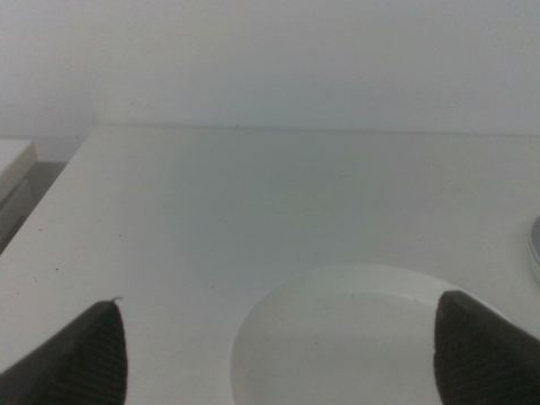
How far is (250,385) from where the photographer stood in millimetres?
299

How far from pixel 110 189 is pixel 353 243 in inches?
9.25

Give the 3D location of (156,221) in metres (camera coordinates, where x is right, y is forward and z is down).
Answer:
(-0.098, 0.441, 0.016)

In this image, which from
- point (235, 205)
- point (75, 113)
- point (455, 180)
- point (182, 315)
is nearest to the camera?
point (182, 315)

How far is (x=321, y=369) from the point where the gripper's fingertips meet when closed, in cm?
20.6

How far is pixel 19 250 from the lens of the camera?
1.321 feet

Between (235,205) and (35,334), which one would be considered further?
(235,205)

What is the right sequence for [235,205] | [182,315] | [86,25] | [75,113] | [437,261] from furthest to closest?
[75,113]
[86,25]
[235,205]
[437,261]
[182,315]

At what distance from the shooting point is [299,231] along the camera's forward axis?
43.5 cm

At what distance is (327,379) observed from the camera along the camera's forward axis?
0.998 feet

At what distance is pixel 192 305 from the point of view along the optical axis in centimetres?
35.4

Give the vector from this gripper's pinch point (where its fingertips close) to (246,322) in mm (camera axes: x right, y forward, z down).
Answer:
(-17, 207, 46)

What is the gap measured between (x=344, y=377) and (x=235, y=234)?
163mm

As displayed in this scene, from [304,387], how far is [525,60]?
0.464 meters

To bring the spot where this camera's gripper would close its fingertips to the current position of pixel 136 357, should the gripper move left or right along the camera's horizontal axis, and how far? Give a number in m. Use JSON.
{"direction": "left", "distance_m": 0.084}

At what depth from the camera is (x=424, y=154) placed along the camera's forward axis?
1.876 feet

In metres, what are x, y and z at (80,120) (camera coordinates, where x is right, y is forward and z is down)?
(-0.230, 0.617, -0.099)

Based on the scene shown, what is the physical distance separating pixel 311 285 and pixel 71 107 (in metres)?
0.402

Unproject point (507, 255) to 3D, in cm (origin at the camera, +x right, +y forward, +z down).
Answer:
(19.1, 41.4, 4.3)

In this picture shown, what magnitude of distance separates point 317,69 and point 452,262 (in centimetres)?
28.0

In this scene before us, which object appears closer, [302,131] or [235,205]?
[235,205]

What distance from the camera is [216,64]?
0.580 meters

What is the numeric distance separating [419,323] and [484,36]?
36.3cm

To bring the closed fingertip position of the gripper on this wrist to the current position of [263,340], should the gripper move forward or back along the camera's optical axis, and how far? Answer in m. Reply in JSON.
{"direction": "forward", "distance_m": 0.209}

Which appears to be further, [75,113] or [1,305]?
[75,113]

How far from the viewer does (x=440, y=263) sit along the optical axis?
15.88 inches

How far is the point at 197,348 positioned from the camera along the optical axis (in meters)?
0.322
